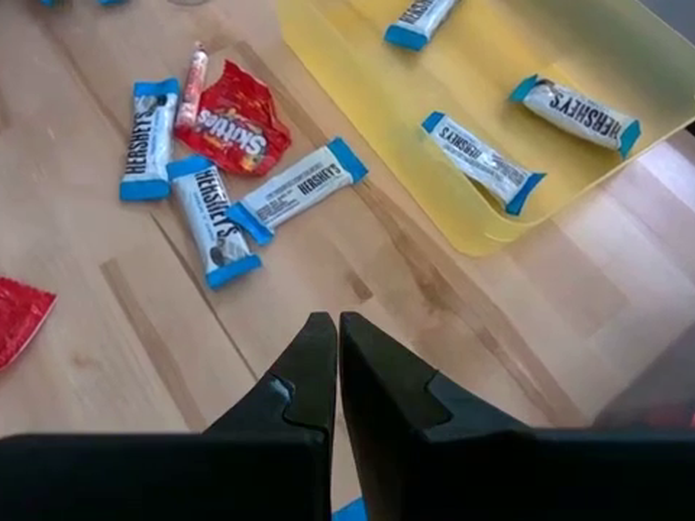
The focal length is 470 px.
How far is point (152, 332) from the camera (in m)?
0.277
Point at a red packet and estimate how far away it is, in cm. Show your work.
Location: (238, 135)
Edge pixels: (214, 162), (269, 88)
Span in pixels = √((269 - 214)² + (162 - 88)²) = 92 px
Actual span ≈ 6.7 cm
Distance from the camera = focal length · actual span / span in pixels = 470 · 6.7 / 92 = 34.2 cm
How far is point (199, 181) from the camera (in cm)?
30.6
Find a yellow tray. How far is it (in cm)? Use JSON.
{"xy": [595, 44], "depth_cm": 34.4}
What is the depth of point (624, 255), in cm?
30.4
